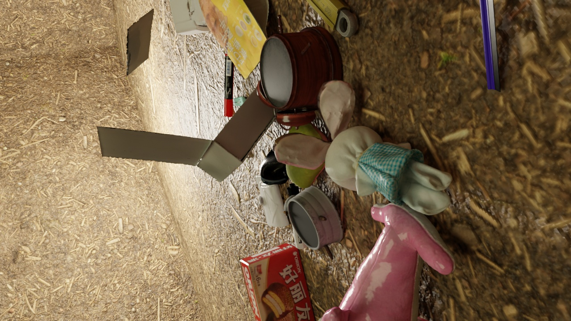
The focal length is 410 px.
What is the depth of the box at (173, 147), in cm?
67.0
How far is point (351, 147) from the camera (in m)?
0.426
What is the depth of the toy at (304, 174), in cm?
64.3
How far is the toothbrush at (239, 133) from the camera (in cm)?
96.8
